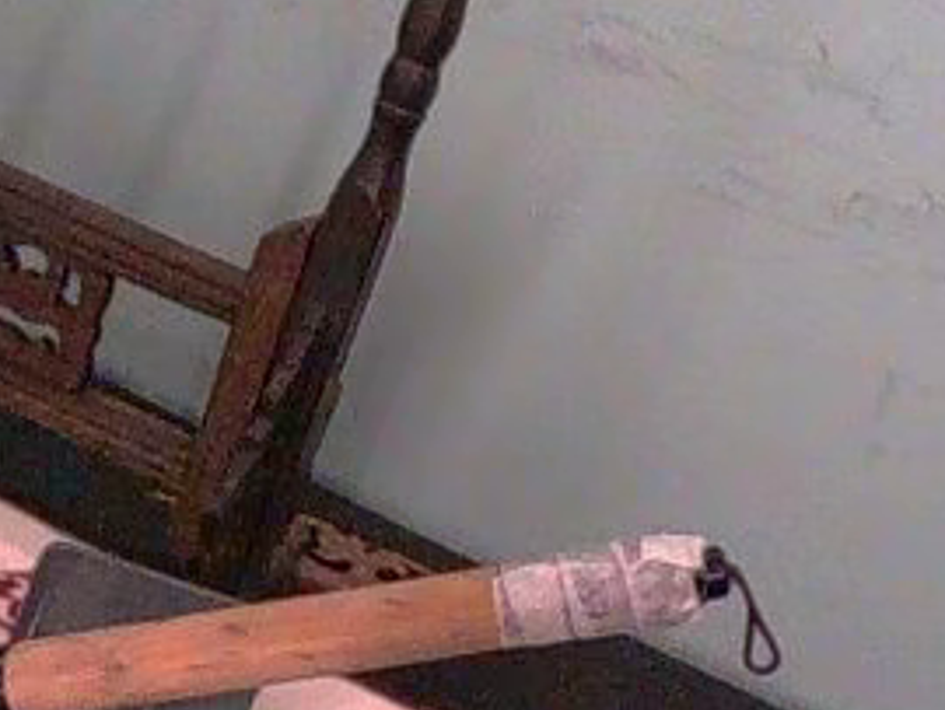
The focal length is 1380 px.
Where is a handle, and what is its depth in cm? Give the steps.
Pixel: (631, 585)
Edge pixels: (3, 692), (707, 573)
Size in the image = √((707 − 3)² + (692 − 573)²) = 714 px
Real size ≈ 11.4 cm
Distance = focal length × real size ÷ size in the image = 1380 × 11.4 ÷ 714 = 22.0 cm
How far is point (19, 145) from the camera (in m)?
0.458
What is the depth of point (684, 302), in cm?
41.4
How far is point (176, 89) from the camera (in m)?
0.435
